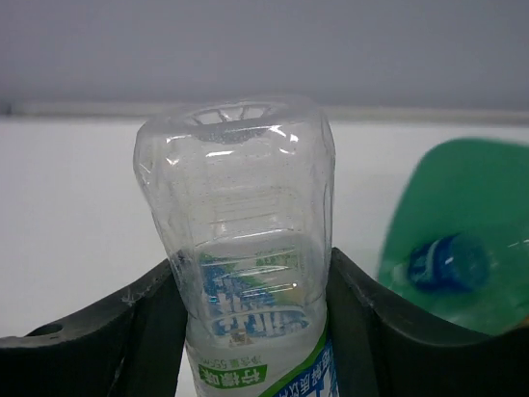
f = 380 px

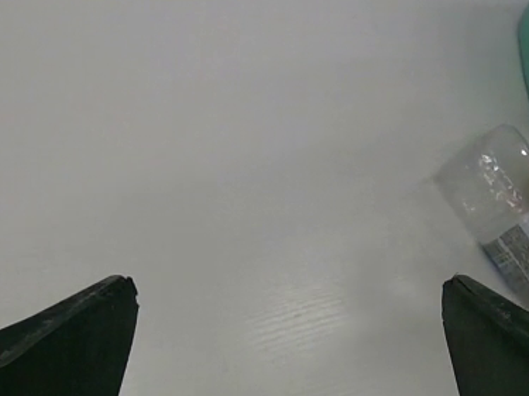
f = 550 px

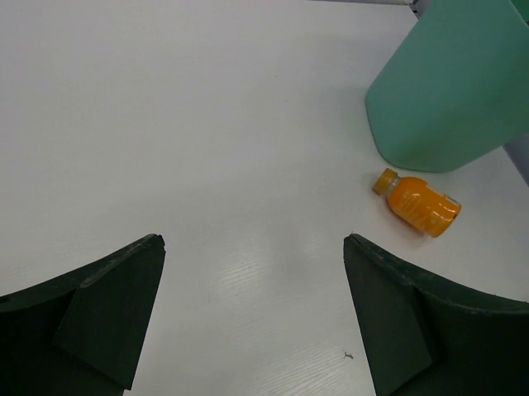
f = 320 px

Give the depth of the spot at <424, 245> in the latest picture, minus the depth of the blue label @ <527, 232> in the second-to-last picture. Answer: 11.2 centimetres.
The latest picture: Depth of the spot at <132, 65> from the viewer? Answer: 46.5 centimetres.
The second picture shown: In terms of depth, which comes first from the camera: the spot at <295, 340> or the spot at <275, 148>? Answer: The spot at <295, 340>.
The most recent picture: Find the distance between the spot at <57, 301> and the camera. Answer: 7.5 centimetres.
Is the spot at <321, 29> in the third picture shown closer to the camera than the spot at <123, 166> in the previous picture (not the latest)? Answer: No.
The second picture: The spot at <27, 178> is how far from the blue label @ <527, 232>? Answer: 35.4 centimetres.
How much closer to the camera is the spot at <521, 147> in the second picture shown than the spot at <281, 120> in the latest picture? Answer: 10.1 centimetres.
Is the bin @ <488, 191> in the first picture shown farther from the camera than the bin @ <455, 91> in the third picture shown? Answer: No.
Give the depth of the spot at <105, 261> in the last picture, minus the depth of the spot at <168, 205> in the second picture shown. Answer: -29.4 centimetres.
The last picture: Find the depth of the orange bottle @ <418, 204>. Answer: 45.6 centimetres.
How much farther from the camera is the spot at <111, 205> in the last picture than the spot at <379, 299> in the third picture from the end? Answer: 28.6 centimetres.
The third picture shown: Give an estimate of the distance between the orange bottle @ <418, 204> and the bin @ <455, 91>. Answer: 15.4 centimetres.
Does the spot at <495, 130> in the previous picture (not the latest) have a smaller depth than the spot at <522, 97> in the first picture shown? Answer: Yes.
